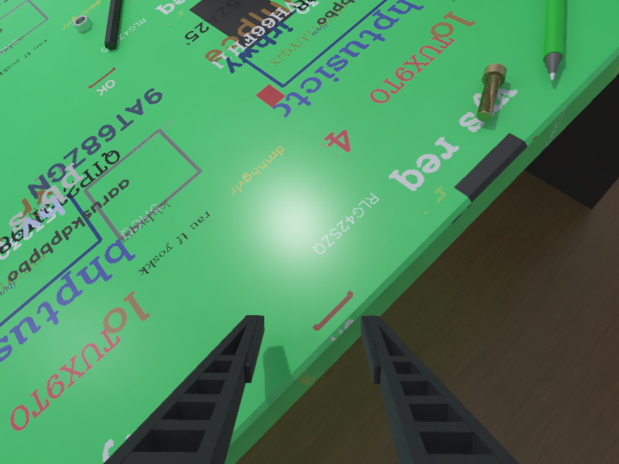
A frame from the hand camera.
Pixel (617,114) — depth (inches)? approximately 31.3 inches
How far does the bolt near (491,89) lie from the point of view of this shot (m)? approximately 0.168 metres
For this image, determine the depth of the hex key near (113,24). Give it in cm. approximately 25.5 centimetres
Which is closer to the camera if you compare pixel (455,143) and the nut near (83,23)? pixel (455,143)
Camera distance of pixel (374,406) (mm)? approximately 943 millimetres
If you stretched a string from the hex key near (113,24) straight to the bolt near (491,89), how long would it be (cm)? approximately 23.0 centimetres
